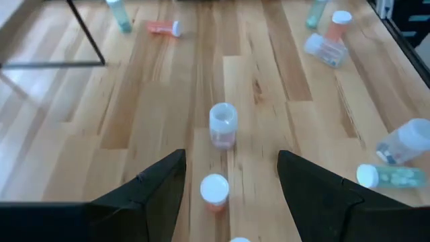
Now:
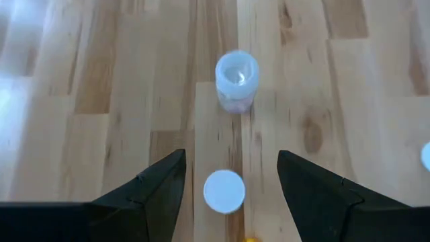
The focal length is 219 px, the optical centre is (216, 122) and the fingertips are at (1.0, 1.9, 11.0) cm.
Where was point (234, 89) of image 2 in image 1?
[222, 125]
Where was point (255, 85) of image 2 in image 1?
[236, 127]
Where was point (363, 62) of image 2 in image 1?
[311, 116]
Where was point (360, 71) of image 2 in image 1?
[309, 122]
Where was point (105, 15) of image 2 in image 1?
[131, 82]
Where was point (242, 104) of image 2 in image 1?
[228, 142]
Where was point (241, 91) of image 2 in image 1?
[227, 127]
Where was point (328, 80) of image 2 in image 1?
[289, 127]
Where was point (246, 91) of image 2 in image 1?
[230, 127]
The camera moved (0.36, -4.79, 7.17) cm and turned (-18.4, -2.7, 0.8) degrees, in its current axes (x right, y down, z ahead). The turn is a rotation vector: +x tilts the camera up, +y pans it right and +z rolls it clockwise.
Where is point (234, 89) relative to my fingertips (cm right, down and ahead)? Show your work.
In image 1: (222, 125)
Lens distortion: small
Corrected for the turn = (222, 125) rotated by (18.4, 2.7, -0.8) degrees = (233, 52)
Parallax in y = 52 - 89 = -37 px
Pixels from centre = 52 - 122 = -70 px
Depth = (focal length * move down - pixels from centre * move ahead) / parallax = (219 * (-4.79) - (-70) * 7.17) / (-37) = (-1049.01 - (-501.9)) / (-37) = -547.11 / (-37) = 14.8 cm
Right of the camera = (x - centre x) * depth / focal length = (234 - 216) * 14.8 / 219 = 1.2 cm
Down from the camera = (y - centre y) * depth / focal length = (89 - 122) * 14.8 / 219 = -2.2 cm
Offset = (right, down, depth) - fingertips = (1.2, -2.2, 14.8) - (1.0, 1.9, 11.0) = (0.2, -4.1, 3.8) cm
Between the fingers? no
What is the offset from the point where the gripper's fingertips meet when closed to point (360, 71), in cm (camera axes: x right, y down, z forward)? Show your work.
In image 1: (309, 122)
Lens distortion: small
Corrected for the turn = (309, 122) rotated by (18.4, 2.7, -0.8) degrees = (327, 47)
Parallax in x = 327 - 360 = -33 px
Pixels from centre = 327 - 216 = 111 px
Depth = (focal length * move right - pixels from centre * move ahead) / parallax = (219 * 0.36 - 111 * 7.17) / (-33) = (78.84 - 795.87) / (-33) = -717.03 / (-33) = 21.7 cm
Right of the camera ~ 14.5 cm
Down from the camera ~ -5.2 cm
Offset = (right, down, depth) - fingertips = (14.5, -5.2, 21.7) - (1.0, 1.9, 11.0) = (13.5, -7.1, 10.7) cm
Between the fingers? no
